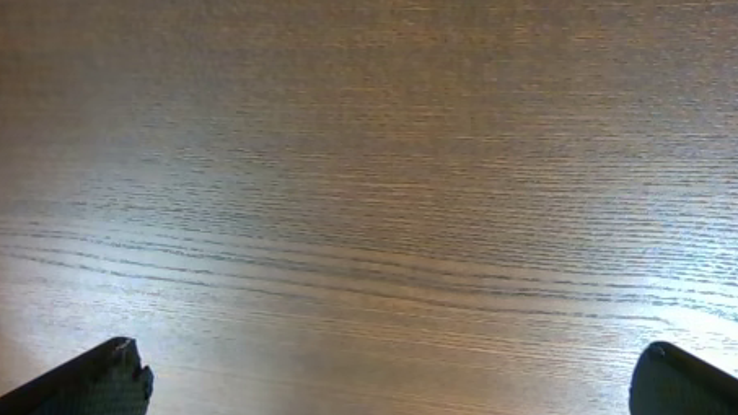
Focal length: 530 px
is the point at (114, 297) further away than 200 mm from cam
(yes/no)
Yes.
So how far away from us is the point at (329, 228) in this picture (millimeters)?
277 mm.
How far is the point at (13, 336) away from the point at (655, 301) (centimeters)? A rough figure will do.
41 cm.
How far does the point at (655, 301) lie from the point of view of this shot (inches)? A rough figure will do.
10 in.
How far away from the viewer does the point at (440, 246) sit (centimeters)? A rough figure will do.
27 cm.
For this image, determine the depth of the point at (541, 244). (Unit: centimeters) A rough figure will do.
25 cm.
